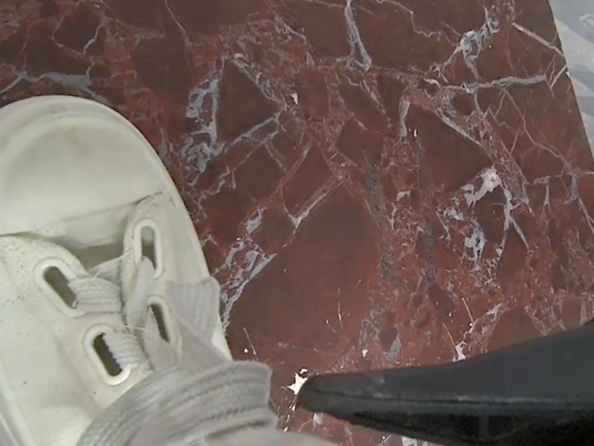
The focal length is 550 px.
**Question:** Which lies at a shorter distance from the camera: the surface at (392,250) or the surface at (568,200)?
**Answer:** the surface at (392,250)

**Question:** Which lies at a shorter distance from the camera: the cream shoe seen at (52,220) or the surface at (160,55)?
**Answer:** the cream shoe seen at (52,220)

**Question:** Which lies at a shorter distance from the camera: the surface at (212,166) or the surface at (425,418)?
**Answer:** the surface at (425,418)

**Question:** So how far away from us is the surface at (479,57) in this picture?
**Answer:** around 18.5 inches

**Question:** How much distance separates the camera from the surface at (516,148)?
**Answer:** around 18.6 inches

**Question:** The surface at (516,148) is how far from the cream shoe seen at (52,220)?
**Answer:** around 15.0 inches

